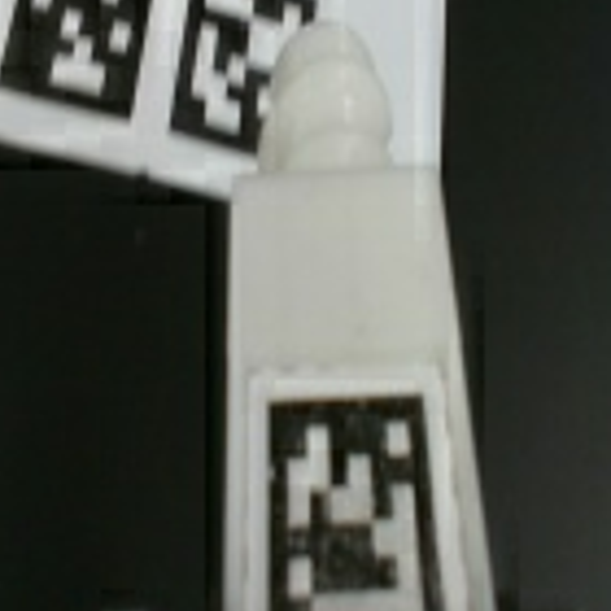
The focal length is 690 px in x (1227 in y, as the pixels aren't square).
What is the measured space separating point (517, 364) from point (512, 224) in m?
0.031

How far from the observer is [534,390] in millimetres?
229

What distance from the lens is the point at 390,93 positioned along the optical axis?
0.845 ft

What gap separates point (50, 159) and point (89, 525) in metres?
0.076

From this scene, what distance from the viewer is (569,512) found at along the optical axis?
0.717ft

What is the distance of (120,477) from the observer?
0.211 metres

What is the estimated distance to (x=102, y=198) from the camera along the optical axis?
0.776 feet

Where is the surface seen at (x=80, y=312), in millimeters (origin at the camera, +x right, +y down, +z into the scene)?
(-73, 1, 225)

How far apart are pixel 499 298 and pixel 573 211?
37mm

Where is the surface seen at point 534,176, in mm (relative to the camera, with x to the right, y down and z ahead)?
(84, -27, 253)

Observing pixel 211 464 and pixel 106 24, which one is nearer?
pixel 211 464

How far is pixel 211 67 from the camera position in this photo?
0.254 meters

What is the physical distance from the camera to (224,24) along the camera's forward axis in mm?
260

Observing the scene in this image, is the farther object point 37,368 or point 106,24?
point 106,24

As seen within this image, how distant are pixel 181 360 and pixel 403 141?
93 mm

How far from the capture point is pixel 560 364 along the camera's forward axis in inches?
9.16

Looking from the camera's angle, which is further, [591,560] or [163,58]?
[163,58]

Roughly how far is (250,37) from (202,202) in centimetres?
4.5

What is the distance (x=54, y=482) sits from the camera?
0.209 m

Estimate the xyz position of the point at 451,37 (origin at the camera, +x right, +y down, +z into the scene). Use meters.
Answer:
(0.057, -0.059, 0.267)

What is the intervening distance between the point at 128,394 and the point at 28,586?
0.138 feet
